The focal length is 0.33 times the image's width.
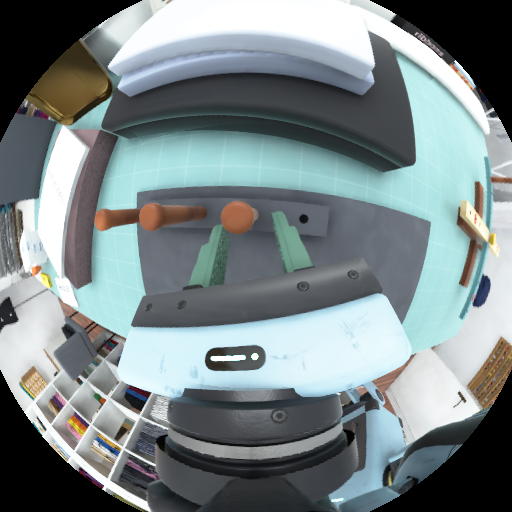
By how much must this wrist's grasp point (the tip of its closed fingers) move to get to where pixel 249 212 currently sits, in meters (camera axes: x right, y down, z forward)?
(0.002, 0.002, -0.061)

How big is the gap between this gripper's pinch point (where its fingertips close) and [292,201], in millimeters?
78

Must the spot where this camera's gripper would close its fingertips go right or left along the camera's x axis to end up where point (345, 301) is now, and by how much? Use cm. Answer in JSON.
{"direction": "right", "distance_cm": 3.6}

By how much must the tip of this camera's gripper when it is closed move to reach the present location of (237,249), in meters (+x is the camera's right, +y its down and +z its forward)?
(-0.018, 0.017, 0.063)

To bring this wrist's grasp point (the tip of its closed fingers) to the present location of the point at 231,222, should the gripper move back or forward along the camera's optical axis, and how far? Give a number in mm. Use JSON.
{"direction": "back", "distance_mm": 60}

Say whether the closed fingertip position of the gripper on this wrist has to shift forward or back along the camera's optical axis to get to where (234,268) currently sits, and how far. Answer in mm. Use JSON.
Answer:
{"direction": "forward", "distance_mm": 70}

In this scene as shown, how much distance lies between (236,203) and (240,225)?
0.49 inches

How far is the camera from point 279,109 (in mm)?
113

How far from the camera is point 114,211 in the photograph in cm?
10.8

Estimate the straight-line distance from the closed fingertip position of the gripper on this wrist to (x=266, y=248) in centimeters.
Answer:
6.6

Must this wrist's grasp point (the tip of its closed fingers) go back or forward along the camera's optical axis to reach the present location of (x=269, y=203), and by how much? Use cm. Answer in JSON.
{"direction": "forward", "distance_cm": 3.1}

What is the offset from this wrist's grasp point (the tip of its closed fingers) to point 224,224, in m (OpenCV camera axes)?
(-0.012, 0.008, -0.059)

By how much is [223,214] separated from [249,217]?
0.01 metres

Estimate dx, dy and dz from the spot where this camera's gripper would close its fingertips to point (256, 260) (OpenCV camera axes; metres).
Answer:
(0.006, 0.032, 0.066)

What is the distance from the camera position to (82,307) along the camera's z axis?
290 millimetres

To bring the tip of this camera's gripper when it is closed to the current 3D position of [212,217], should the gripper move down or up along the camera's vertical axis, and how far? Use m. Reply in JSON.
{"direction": "up", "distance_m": 0.019}

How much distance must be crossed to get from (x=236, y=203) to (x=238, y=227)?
0.52 inches

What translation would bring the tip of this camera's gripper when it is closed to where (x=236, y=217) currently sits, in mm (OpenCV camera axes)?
(-5, 5, -61)

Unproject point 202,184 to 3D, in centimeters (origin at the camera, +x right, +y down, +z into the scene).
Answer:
(-7.0, -9.4, 20.0)

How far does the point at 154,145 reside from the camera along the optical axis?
0.18 metres
